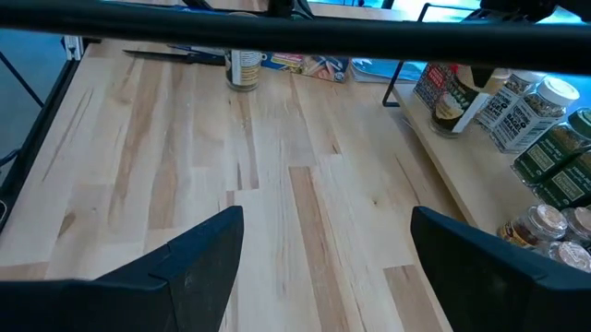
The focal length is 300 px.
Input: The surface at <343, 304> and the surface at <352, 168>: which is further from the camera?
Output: The surface at <352, 168>
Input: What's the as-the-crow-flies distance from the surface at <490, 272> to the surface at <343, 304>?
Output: 11.1in
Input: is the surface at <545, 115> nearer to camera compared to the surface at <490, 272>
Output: Nope
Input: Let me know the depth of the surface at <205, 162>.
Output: 16.1in
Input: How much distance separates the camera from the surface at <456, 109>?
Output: 17.1in
